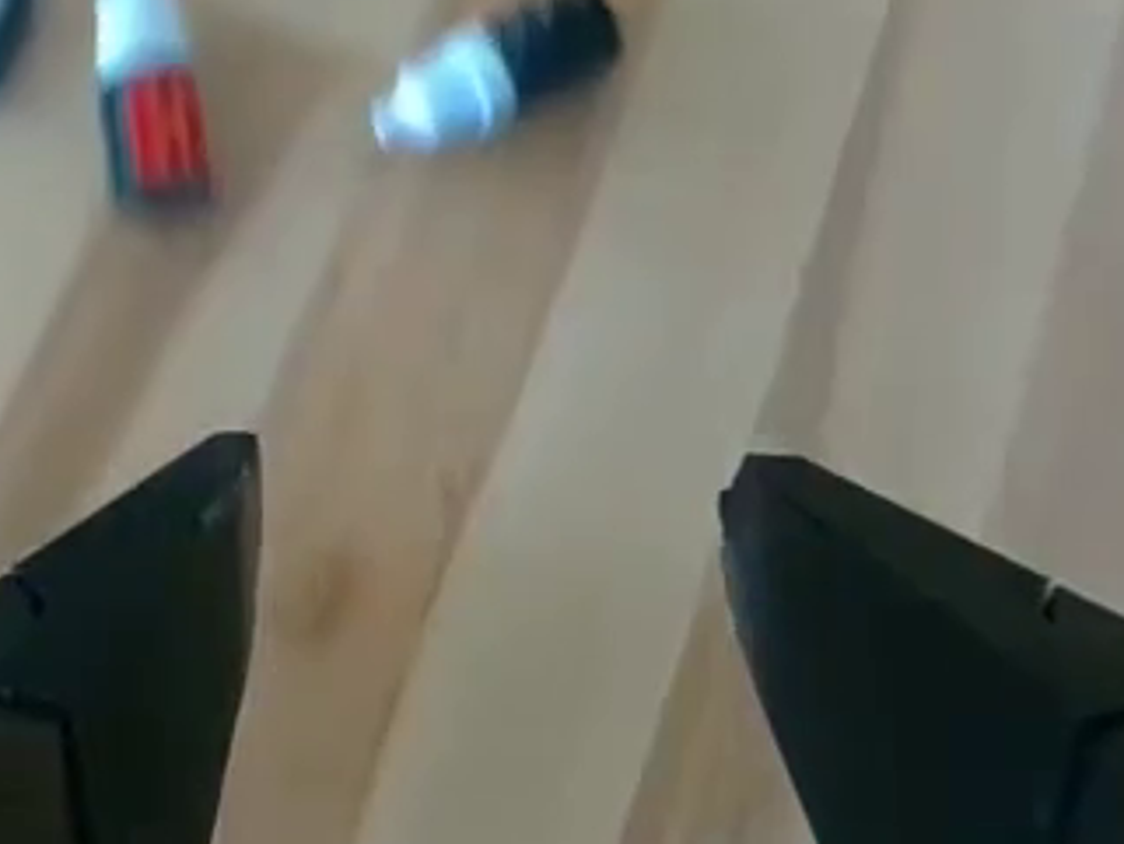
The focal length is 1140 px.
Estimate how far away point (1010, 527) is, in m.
0.223
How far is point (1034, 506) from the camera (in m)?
0.224
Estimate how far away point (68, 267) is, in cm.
22.0
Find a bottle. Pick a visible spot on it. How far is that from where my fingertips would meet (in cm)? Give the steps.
Where the fingertips would meet: pixel (504, 490), depth ≈ 11.0 cm
Bottle: pixel (523, 54), depth ≈ 21.6 cm
Ahead = object depth - fingertip depth = 21.6 - 11.0 = 10.6 cm
Right of the fingertips ≈ 1.4 cm
Down from the fingertips ≈ -6.4 cm
Straight-line distance = √(ahead² + right² + down²) = √(10.6² + 1.4² + (-6.4)²) = 12.5 cm
